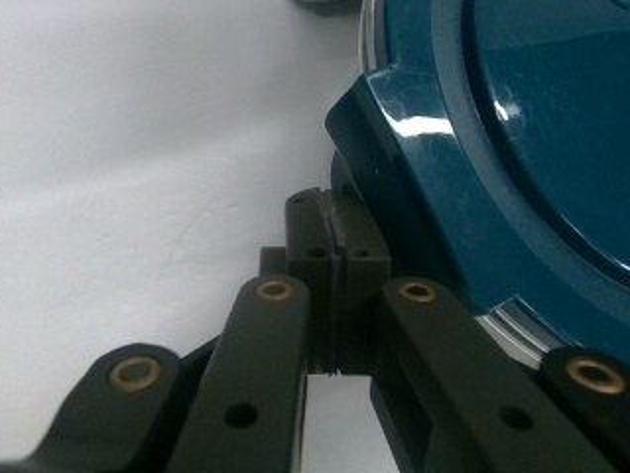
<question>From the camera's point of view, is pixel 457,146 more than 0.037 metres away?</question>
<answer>yep</answer>
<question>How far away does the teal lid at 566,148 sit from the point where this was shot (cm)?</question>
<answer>about 9.7 centimetres</answer>
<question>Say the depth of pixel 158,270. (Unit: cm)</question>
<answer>about 12.9 centimetres</answer>
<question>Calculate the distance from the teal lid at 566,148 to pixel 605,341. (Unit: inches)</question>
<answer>about 1.7 inches</answer>
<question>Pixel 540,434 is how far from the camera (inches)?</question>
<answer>about 1.9 inches</answer>
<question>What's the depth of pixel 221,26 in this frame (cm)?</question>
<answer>about 15.2 centimetres</answer>
